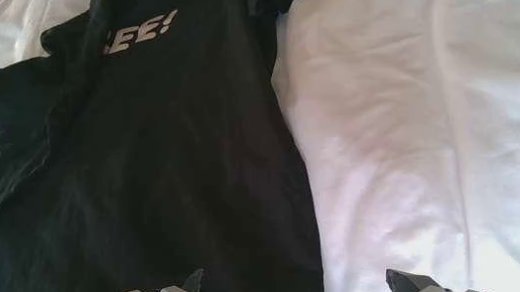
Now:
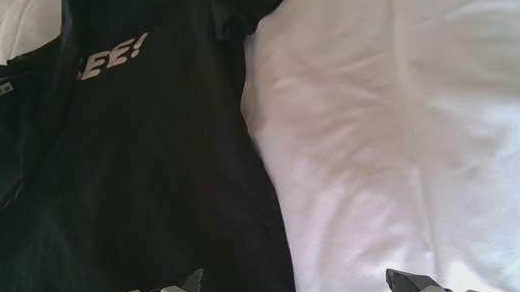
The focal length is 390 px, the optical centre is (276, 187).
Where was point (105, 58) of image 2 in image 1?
[134, 33]
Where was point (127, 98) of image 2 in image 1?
[156, 72]
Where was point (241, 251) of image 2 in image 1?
[268, 225]
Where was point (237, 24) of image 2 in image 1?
[270, 2]
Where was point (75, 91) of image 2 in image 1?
[102, 65]
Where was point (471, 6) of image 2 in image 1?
out of view
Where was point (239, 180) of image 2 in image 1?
[268, 155]
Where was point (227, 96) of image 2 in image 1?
[258, 73]
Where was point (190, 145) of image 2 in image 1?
[218, 119]
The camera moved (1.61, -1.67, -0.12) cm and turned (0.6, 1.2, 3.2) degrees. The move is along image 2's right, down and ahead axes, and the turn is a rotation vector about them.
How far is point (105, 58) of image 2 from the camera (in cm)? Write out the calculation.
Match in image 1: (134, 33)
Lens distortion: small
Corrected for the turn = (134, 33) rotated by (-0.6, -1.2, -3.2) degrees = (117, 45)
Shift in y = 45 − 58 = -13 px
Pixels from centre = 45 − 187 = -142 px
Depth = (focal length × move down − pixels from centre × move ahead) ÷ shift = (390 × (-1.67) − (-142) × (-0.12)) ÷ (-13) = (-651.3 − 17.04) ÷ (-13) = -668.34 ÷ (-13) = 51.4 cm
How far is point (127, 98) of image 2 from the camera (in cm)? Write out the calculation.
Match in image 1: (156, 72)
Lens distortion: small
Corrected for the turn = (156, 72) rotated by (-0.6, -1.2, -3.2) degrees = (141, 83)
Shift in y = 83 − 98 = -15 px
Pixels from centre = 83 − 187 = -104 px
Depth = (focal length × move down − pixels from centre × move ahead) ÷ shift = (390 × (-1.67) − (-104) × (-0.12)) ÷ (-15) = (-651.3 − 12.48) ÷ (-15) = -663.78 ÷ (-15) = 44.3 cm
